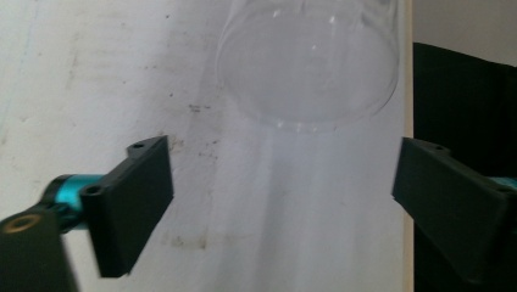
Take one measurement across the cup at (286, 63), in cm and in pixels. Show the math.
Actual span ~ 15.1 cm
Edge pixels: (216, 63), (399, 63)
Span in pixels = 399 - 216 = 183 px
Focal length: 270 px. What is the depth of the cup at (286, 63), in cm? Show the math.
Distance from the camera = focal length * actual span / span in pixels = 270 * 15.1 / 183 = 22.3 cm
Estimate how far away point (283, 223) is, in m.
0.188
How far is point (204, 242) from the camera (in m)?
0.183
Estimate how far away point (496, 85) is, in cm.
35.1
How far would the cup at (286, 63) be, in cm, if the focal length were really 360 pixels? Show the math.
Distance from the camera = focal length * actual span / span in pixels = 360 * 15.1 / 183 = 29.7 cm
